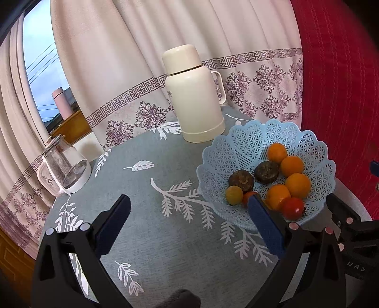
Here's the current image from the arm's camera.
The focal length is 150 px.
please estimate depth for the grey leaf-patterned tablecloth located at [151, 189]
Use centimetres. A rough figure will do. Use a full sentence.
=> From the lens, the grey leaf-patterned tablecloth located at [151, 189] is about 29 cm away.
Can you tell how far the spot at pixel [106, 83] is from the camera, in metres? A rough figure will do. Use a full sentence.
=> The z-distance from the camera to the spot at pixel [106, 83] is 0.45 m.
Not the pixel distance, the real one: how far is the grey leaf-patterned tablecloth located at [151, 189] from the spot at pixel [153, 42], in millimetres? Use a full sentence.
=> In the real scene, the grey leaf-patterned tablecloth located at [151, 189] and the spot at pixel [153, 42] are separated by 529 mm, point to point.
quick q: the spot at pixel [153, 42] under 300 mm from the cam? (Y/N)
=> N
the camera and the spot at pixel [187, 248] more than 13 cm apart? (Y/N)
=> Y
